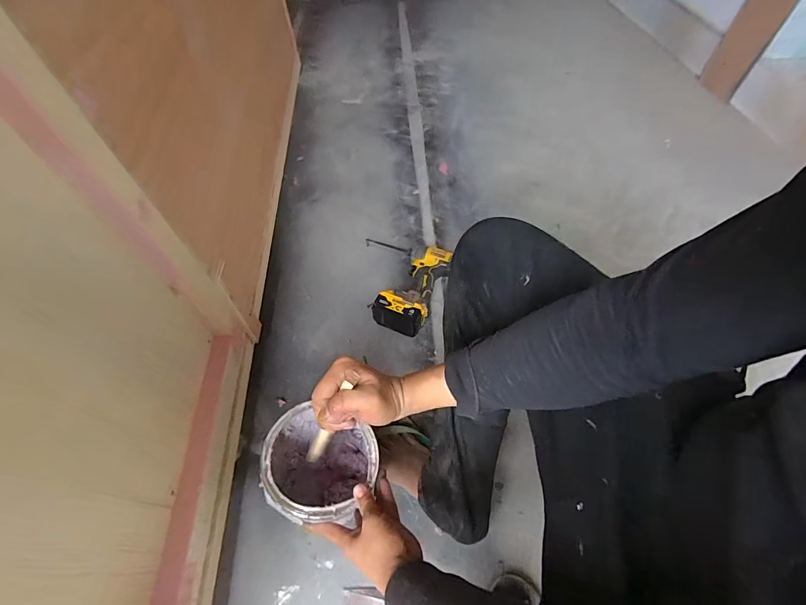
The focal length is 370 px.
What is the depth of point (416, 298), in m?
0.874
